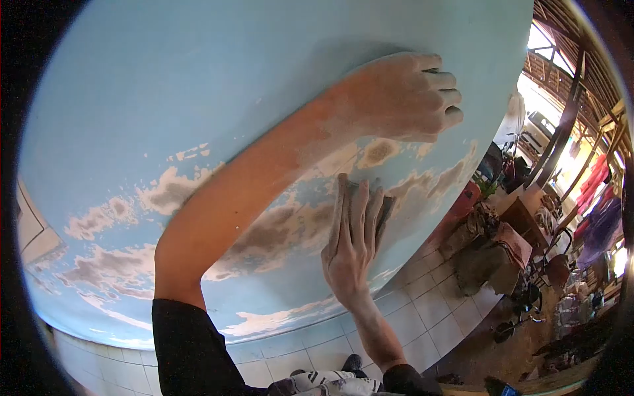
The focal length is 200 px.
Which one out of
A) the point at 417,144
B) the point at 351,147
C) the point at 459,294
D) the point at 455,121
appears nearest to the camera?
the point at 455,121

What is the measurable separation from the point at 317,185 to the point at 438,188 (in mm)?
299

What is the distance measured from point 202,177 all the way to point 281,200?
0.10 m

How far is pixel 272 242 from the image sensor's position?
0.30 meters

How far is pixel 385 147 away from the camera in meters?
0.23

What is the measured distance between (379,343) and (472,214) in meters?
1.68

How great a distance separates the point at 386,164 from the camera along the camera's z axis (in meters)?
0.26

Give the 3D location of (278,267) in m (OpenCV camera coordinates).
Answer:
(-0.095, 0.123, 0.366)

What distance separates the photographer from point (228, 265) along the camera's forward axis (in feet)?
0.97

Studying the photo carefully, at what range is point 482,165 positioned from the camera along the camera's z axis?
4.933 ft

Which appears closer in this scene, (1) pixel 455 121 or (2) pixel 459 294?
(1) pixel 455 121

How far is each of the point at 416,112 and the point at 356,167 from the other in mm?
115

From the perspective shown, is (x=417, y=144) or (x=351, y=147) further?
(x=417, y=144)

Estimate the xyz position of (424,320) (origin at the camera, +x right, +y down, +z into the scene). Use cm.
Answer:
(77.9, 94.9, 130.5)

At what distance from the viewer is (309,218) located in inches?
11.30

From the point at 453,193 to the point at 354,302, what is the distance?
0.40m

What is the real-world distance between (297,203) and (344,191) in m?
0.06

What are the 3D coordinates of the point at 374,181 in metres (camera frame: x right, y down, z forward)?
(0.065, -0.030, 0.280)

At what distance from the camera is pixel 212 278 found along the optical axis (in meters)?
0.31

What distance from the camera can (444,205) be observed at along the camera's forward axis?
50.8 cm

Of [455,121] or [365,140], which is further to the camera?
[365,140]

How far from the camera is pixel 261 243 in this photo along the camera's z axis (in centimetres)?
28.5

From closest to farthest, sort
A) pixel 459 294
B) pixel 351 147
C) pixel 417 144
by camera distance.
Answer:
pixel 351 147 < pixel 417 144 < pixel 459 294
